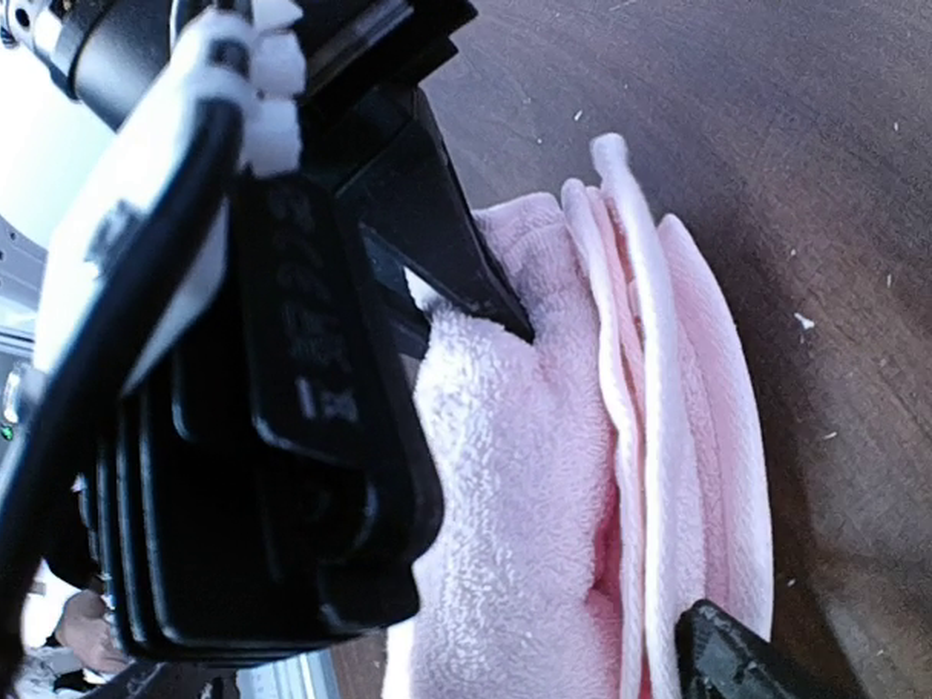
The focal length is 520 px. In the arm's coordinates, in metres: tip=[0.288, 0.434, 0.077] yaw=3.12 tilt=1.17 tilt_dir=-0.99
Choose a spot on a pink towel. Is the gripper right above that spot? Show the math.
Pink towel: pixel (597, 448)
Where the gripper would land: (457, 643)
Error right in the picture ≈ 0.017 m
Error up in the picture ≈ 0.040 m
Picture right, in the arm's axes = (cos(yaw), sin(yaw)) = (cos(3.12), sin(3.12)) = (-1.000, 0.022)
Picture up, in the arm's axes = (-sin(yaw), cos(yaw)) = (-0.022, -1.000)
Move = error right × picture right + error up × picture up = 0.017 × (-1.000, 0.022) + 0.040 × (-0.022, -1.000) = (-0.018, -0.040) m
New position = tip + move = (0.288, 0.434) + (-0.018, -0.040) = (0.270, 0.394) m
Distance to move = √((-0.018)² + (-0.040)²) = 0.044 m
Lined up (within 0.02 m)? 0.044 ≥ 0.02, so no
